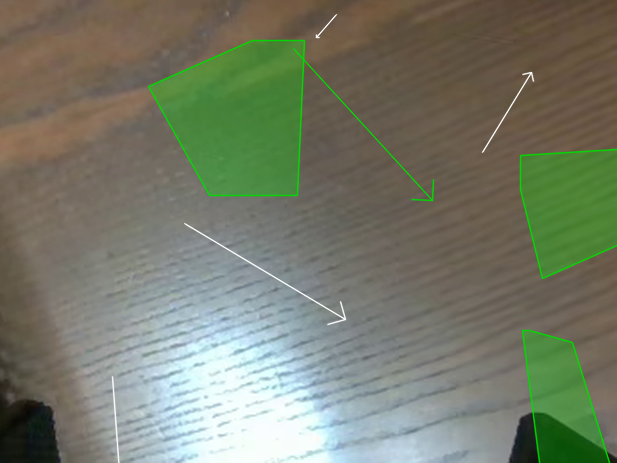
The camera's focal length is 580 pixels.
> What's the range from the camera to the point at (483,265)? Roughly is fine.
Depth: 24 centimeters.
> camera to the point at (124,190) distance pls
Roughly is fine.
The depth is 23 centimeters.
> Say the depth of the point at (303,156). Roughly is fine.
It's roughly 23 centimeters from the lens.
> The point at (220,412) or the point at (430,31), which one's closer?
The point at (430,31) is nearer.
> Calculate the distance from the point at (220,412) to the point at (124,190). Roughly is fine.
approx 11 centimeters
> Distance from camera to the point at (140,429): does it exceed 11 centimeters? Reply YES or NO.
YES
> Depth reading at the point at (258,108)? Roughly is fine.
Estimated at 23 centimeters.
